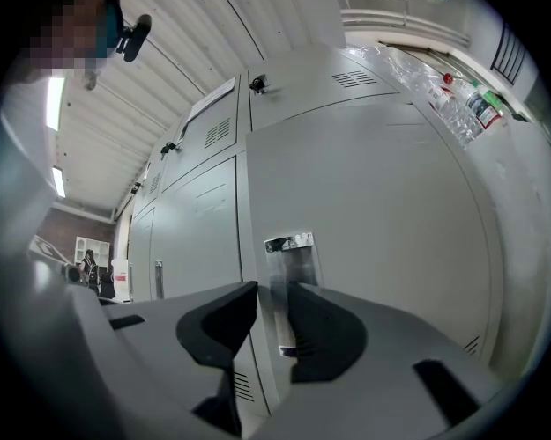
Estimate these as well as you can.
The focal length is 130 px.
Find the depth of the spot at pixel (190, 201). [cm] 22 cm
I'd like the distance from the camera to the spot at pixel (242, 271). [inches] 6 in
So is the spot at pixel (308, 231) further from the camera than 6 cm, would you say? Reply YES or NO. YES
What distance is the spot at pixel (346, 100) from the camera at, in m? 0.14 m
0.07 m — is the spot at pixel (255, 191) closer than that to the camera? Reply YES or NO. NO
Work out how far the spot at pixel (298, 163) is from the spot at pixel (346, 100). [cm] 14 cm
